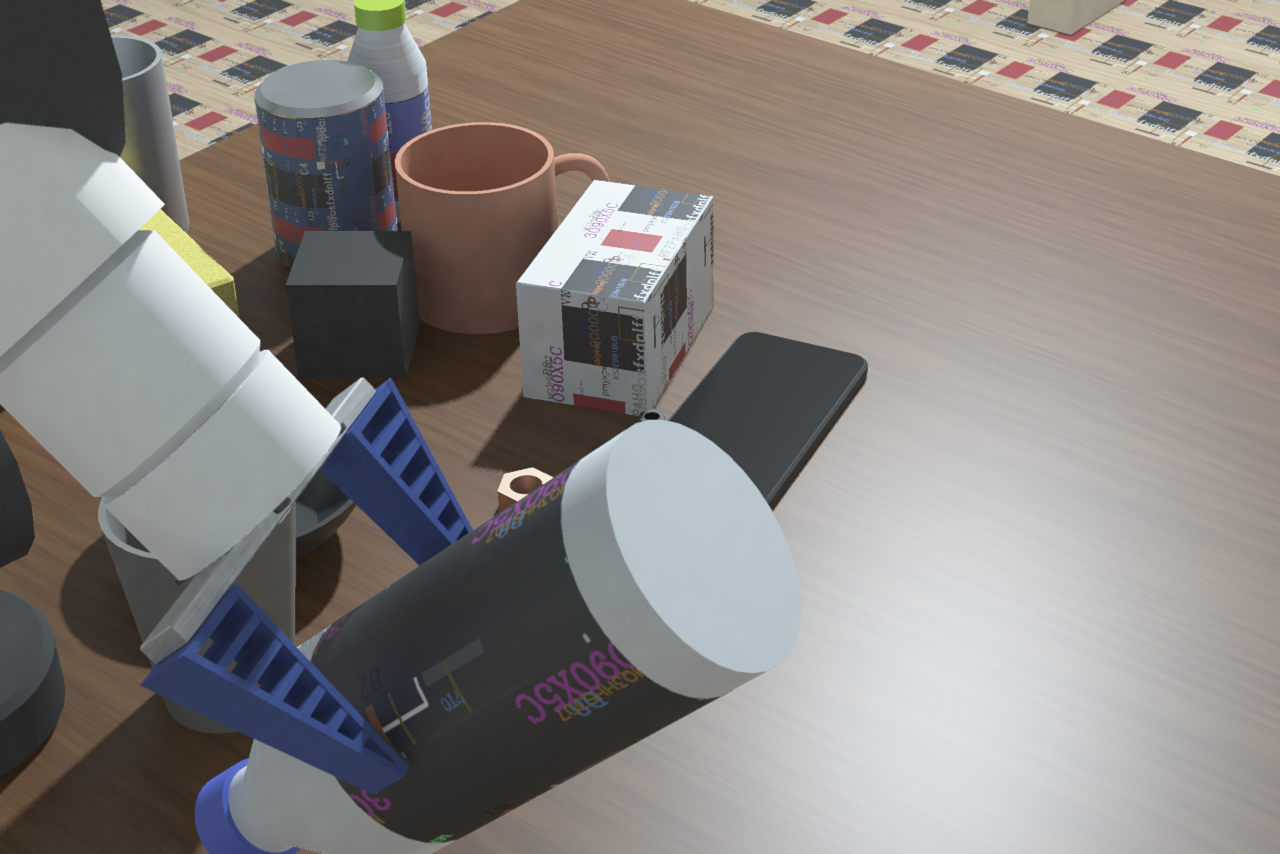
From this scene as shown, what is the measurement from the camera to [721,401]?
3.679ft

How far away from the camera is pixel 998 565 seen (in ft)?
3.32

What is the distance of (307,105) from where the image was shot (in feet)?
3.93

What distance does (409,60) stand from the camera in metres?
1.26

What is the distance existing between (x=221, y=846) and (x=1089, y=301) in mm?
755

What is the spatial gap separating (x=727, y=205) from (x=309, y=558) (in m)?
0.41

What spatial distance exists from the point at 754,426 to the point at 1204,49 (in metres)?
2.25

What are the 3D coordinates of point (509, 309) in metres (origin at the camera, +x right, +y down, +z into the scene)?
(-0.074, -0.066, 1.195)

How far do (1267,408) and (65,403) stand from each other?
776 mm

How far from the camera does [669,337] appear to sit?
1140mm

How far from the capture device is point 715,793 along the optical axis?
34.98 inches

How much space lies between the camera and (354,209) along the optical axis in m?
1.23

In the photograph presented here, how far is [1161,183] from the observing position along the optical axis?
1330mm

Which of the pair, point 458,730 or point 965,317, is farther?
point 965,317

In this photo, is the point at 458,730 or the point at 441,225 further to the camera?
the point at 441,225

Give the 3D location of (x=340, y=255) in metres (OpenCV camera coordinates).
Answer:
(-0.163, -0.094, 1.158)

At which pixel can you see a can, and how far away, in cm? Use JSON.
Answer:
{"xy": [324, 151], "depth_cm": 120.7}

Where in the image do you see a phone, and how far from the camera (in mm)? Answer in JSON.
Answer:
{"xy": [771, 404], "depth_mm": 1118}

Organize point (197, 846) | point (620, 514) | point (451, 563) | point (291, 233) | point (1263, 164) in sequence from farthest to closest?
point (1263, 164)
point (291, 233)
point (197, 846)
point (451, 563)
point (620, 514)
